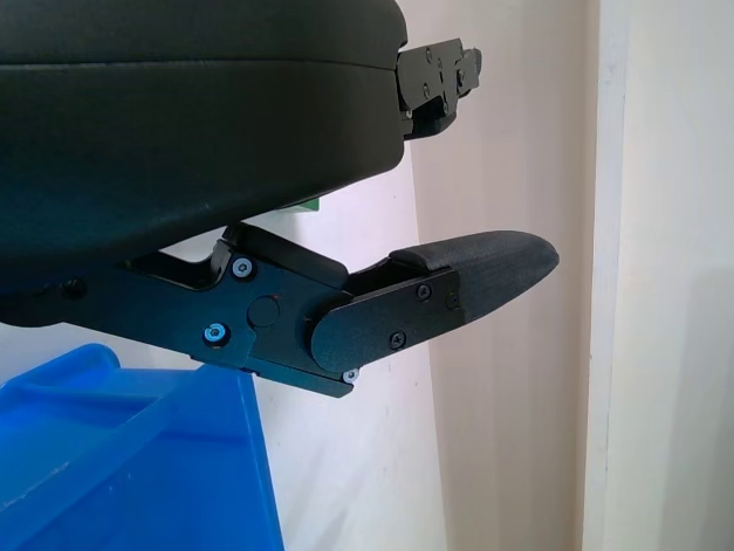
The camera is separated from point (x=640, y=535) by 742 mm.
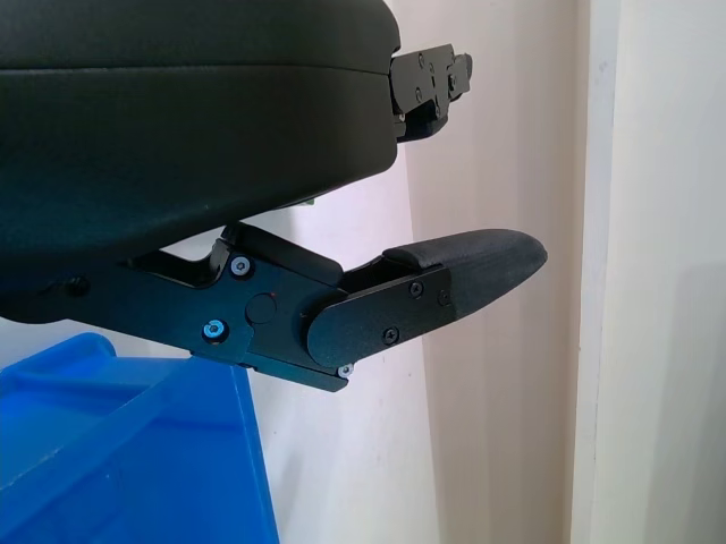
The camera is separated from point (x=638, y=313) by 634 mm.
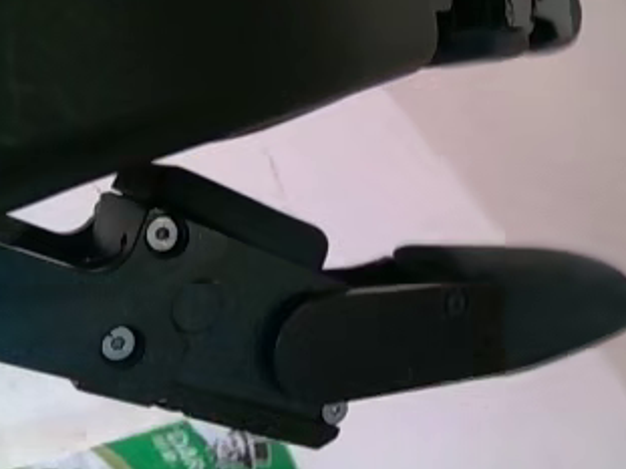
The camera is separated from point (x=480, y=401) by 402 mm.
